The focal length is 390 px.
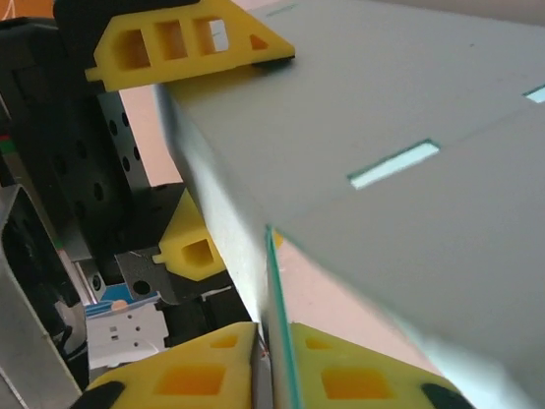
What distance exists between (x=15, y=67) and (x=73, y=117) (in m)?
0.03

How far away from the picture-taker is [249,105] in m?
0.12

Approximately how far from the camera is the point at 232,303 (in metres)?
0.53

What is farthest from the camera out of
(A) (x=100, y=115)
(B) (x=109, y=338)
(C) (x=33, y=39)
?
(B) (x=109, y=338)

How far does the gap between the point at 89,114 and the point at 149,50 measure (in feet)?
0.16

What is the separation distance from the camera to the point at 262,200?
88 millimetres

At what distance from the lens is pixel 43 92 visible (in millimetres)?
105

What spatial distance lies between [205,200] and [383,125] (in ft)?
0.20

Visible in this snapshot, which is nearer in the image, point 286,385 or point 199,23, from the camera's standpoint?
point 286,385

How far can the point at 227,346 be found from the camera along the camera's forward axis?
7.8cm

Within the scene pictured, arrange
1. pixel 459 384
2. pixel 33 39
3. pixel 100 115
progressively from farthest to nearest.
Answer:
pixel 100 115
pixel 33 39
pixel 459 384

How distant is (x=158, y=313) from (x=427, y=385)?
1.549ft

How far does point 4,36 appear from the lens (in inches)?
3.88

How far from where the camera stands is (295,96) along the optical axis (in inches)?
4.56

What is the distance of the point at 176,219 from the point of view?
14.5 cm

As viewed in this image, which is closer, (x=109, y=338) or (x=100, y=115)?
(x=100, y=115)

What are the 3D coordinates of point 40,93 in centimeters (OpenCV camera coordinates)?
(-6.4, -3.1, 10.5)

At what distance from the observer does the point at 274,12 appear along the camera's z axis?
0.19 meters

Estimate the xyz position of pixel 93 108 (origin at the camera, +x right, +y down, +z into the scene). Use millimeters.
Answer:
(-68, -37, 145)

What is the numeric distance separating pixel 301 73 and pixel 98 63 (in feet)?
0.20

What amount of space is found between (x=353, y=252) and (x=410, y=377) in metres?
0.02

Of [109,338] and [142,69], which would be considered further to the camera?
[109,338]

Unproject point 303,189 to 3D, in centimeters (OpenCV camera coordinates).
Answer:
(0.6, -0.3, 7.8)
